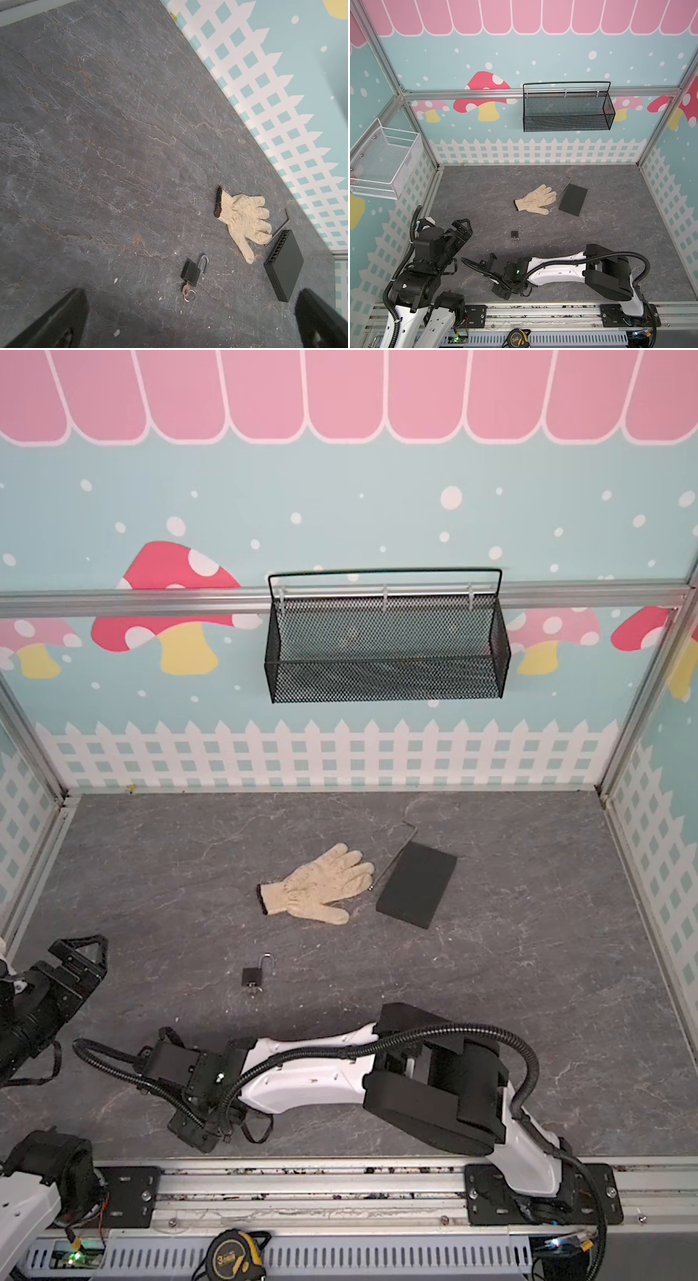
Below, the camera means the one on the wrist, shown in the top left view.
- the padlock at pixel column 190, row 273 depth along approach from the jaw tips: 19.7 centimetres
